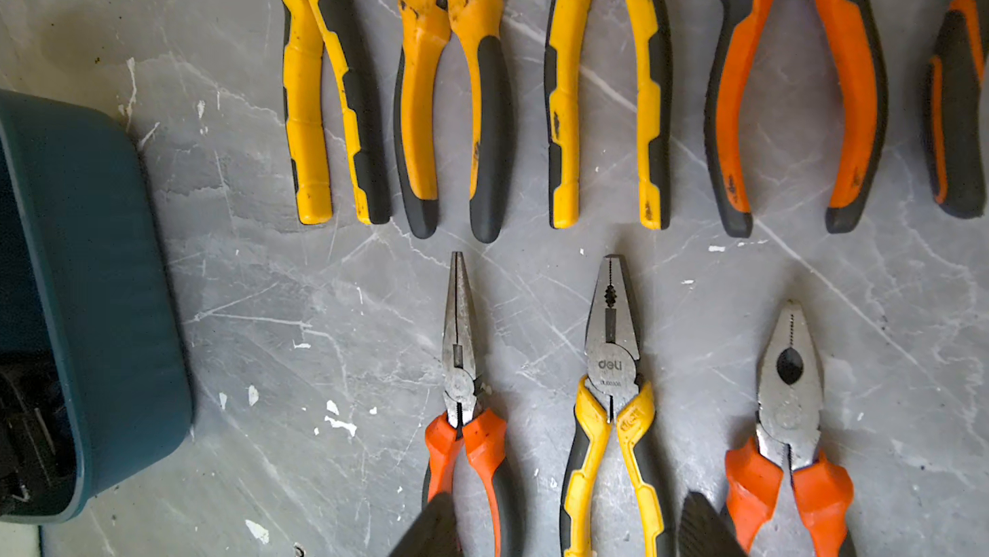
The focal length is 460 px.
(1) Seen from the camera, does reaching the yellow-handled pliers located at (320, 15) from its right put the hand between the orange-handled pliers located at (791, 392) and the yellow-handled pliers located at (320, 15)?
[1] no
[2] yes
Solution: [2]
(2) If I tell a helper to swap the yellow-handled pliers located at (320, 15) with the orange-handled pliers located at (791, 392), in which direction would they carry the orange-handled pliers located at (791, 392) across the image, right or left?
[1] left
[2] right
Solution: [1]
